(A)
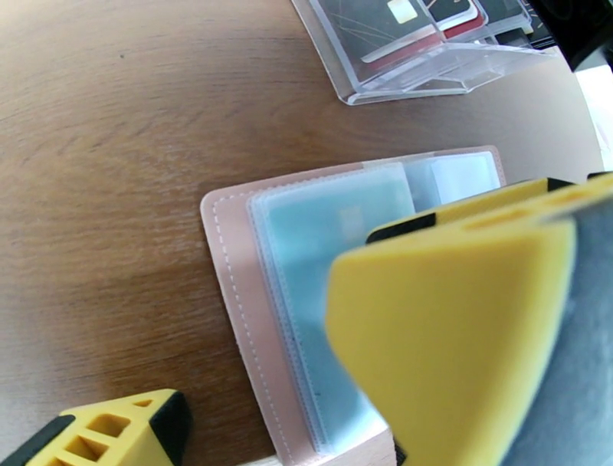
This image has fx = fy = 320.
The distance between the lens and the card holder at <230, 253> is 9.4 cm.
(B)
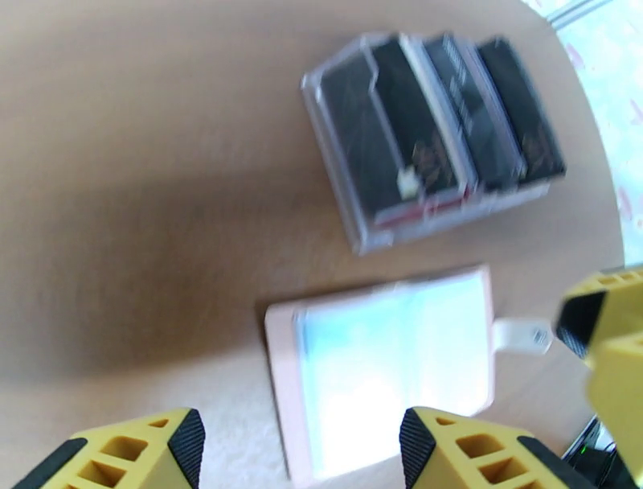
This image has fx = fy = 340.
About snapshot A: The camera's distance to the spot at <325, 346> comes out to 10.1 cm.
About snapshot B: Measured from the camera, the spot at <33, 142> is 12.4 cm away.
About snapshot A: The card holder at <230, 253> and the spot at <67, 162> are 5.9 cm apart.
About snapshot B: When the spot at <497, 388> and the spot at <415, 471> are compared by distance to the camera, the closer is the spot at <415, 471>.
